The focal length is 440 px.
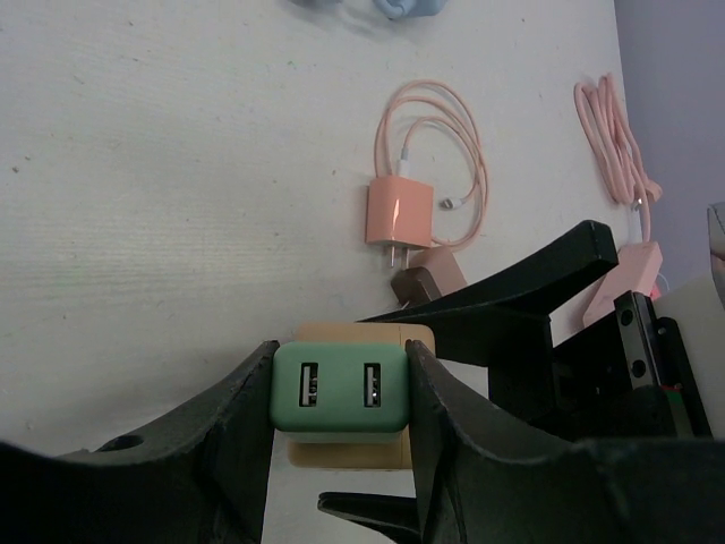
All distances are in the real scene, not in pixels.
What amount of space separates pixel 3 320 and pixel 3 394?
2.9 cm

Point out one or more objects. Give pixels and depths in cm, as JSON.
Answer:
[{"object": "mint-green plastic USB plug", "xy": [338, 389], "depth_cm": 12.3}, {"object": "salmon-pink boxy charger", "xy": [399, 214], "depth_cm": 27.9}]

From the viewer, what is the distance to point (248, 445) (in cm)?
9.9

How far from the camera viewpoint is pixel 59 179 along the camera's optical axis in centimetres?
18.6

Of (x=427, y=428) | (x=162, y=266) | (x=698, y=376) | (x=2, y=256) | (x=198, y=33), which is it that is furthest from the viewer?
(x=198, y=33)

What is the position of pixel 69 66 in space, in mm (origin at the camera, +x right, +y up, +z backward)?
(-132, 92, -192)

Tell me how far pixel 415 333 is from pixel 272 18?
211 millimetres

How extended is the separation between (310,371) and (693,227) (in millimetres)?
714

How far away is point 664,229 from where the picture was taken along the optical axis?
663 millimetres

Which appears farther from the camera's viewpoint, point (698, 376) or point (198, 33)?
point (198, 33)

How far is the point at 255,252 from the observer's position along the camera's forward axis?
0.794 ft

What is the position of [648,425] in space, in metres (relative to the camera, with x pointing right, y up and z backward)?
(0.086, -0.046, -0.135)

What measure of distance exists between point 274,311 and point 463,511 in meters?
0.19

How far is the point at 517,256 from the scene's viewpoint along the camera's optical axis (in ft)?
1.35

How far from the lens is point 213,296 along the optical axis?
225 millimetres

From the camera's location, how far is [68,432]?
0.18 m

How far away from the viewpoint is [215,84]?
0.773 feet

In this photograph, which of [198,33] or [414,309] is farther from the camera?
[198,33]
